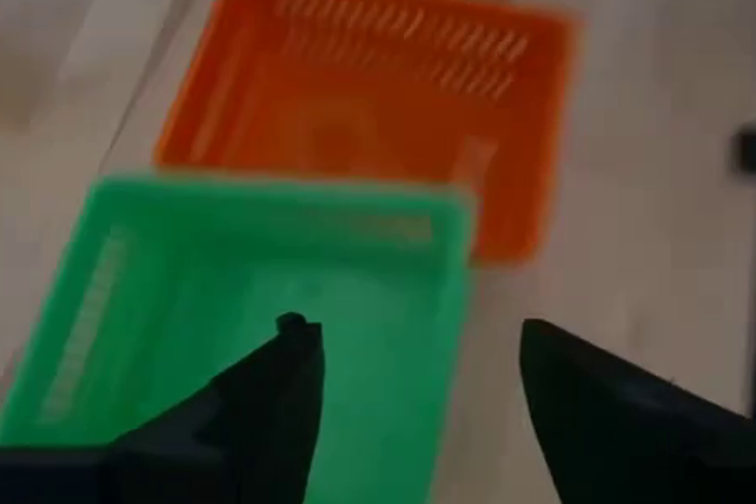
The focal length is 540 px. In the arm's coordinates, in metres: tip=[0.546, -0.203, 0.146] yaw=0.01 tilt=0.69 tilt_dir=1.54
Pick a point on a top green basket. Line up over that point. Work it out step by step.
Top green basket: pixel (244, 306)
Where the gripper would land: (394, 401)
Offset right in the picture ~ -0.069 m
Offset up in the picture ~ 0.041 m
Picture right, in the arm's axes = (cos(yaw), sin(yaw)) = (cos(0.01), sin(0.01)) = (1.000, 0.010)
Picture up, in the arm's axes = (-sin(yaw), cos(yaw)) = (-0.010, 1.000)
Move = offset right * picture right + offset up * picture up = -0.069 * (1.000, 0.010) + 0.041 * (-0.010, 1.000) = (-0.069, 0.040) m
Goal = tip + move = (0.546, -0.203) + (-0.069, 0.040) = (0.477, -0.163) m
Length of the move = sqrt((-0.069)**2 + 0.040**2) = 0.080 m
Lined up already (within 0.02 m)? 0.080 >= 0.02, so no
